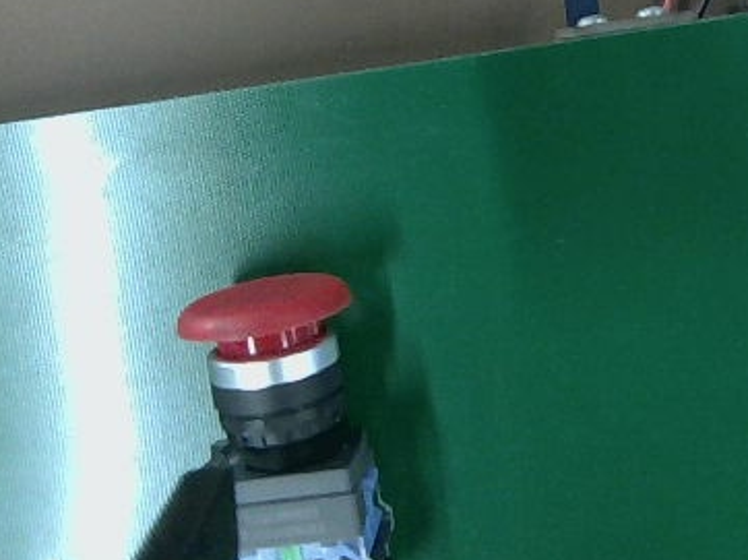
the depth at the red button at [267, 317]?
217mm
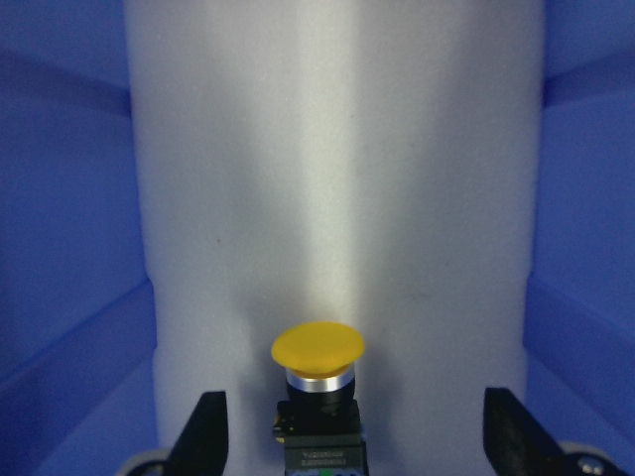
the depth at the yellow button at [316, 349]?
198mm
